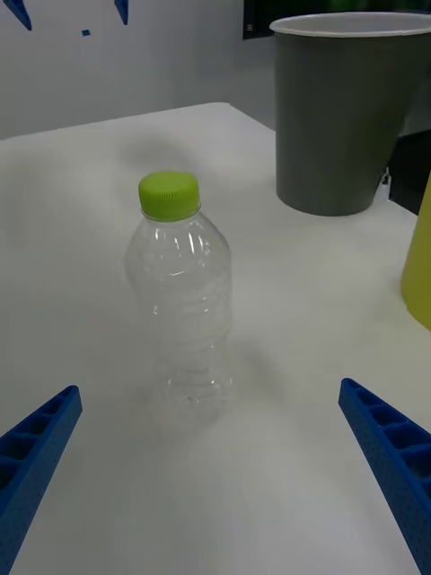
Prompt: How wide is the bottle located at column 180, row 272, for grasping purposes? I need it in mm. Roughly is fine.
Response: 60 mm

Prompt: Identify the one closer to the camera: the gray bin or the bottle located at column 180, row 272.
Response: the bottle

